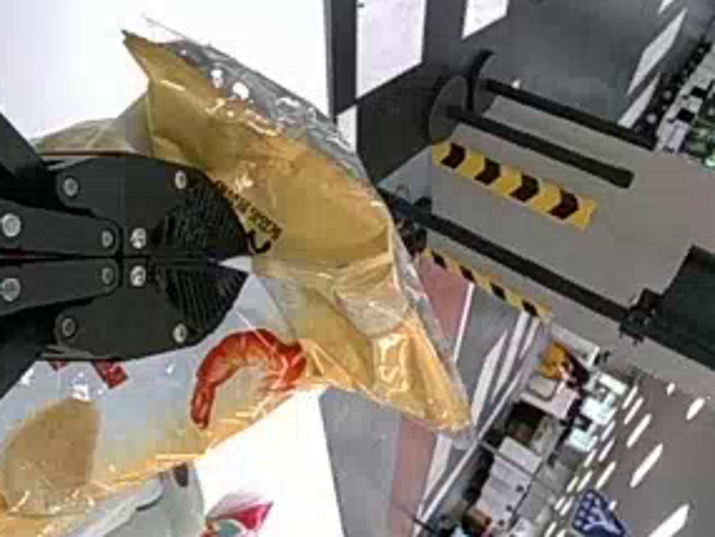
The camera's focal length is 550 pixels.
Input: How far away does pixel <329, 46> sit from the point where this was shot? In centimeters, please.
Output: 166.2 centimeters
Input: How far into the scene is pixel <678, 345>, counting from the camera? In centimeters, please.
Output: 137.0 centimeters
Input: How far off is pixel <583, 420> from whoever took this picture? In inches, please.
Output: 511.8 inches
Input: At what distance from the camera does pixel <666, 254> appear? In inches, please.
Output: 82.4 inches
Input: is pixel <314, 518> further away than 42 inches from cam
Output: Yes
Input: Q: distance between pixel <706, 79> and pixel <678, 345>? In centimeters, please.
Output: 980.4 centimeters
